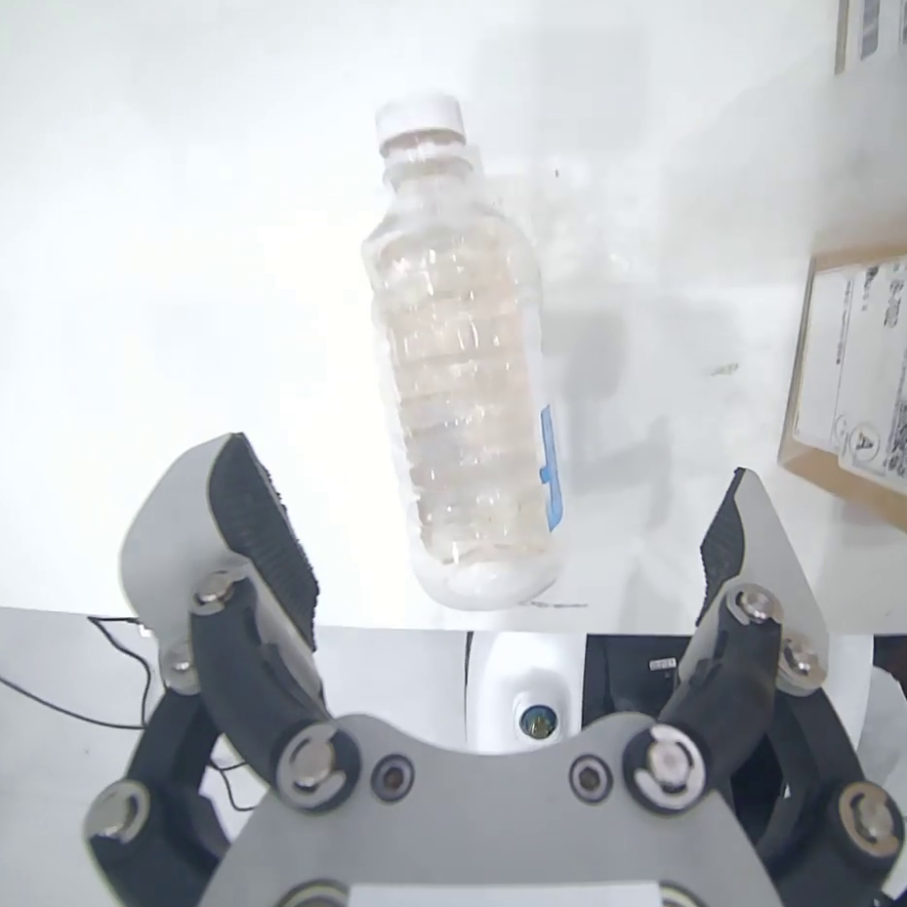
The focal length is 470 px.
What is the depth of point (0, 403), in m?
0.212
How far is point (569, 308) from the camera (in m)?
0.208
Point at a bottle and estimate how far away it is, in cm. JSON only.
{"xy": [466, 368], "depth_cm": 15.6}
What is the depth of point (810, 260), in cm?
20.4
